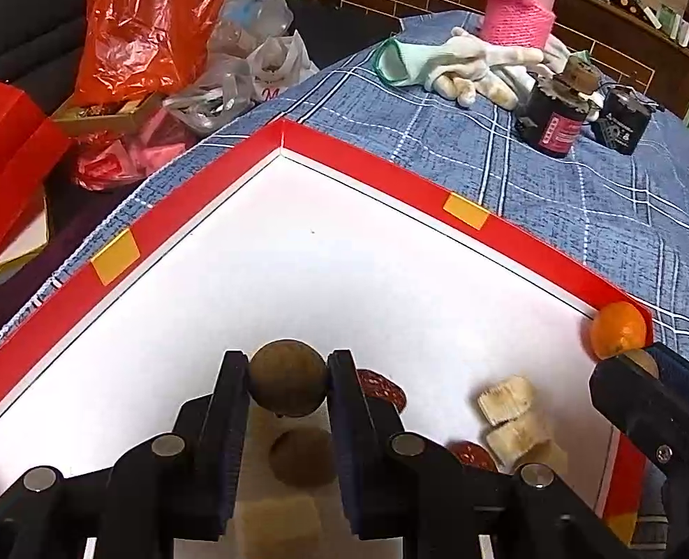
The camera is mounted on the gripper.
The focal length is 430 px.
closer one (pixel x=472, y=527, the tray located at x=180, y=219): pixel x=472, y=527
distance camera to pixel x=288, y=387 (cm): 11.1
distance from camera to pixel x=288, y=332 (cm): 19.1
pixel x=179, y=340 z-depth (cm): 17.8
pixel x=109, y=376 or pixel x=18, y=110 farther away: pixel x=18, y=110
pixel x=233, y=9 distance from viewpoint (cm): 87.2
